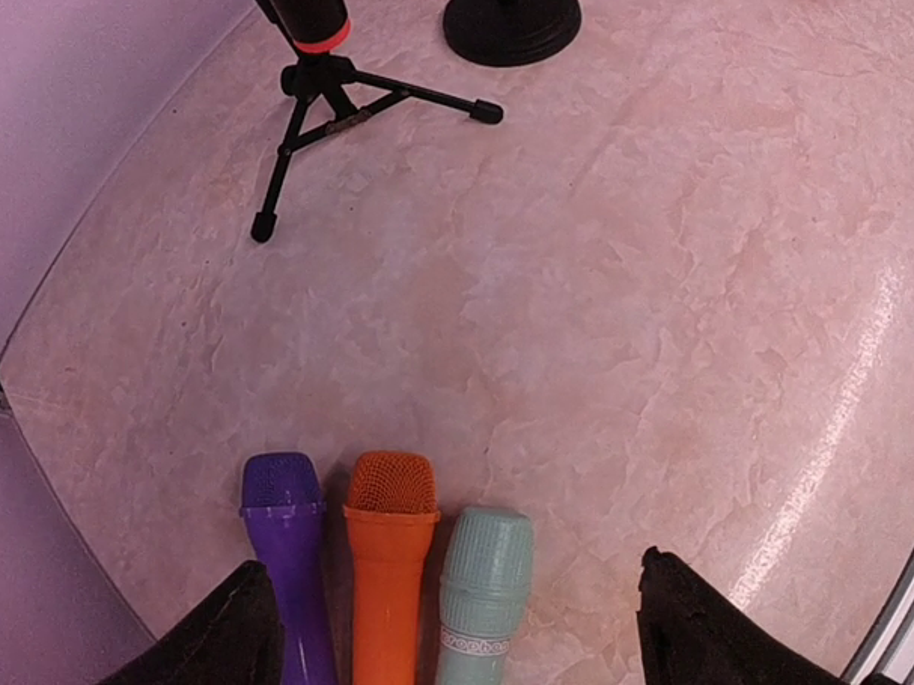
**Question:** Looking at the picture, are the fingertips to the right or to the left of the orange microphone at 387,550?
A: left
B: right
**Answer:** B

**Question:** Which way, left or right, should the teal microphone at 481,580 be dragged across the image to reach the purple microphone at 285,550?
A: left
B: right
**Answer:** A

**Question:** If the camera-carrying gripper advances 7cm, do the fingertips stop short of the point even with the orange microphone at 387,550?
A: No
B: Yes
**Answer:** B

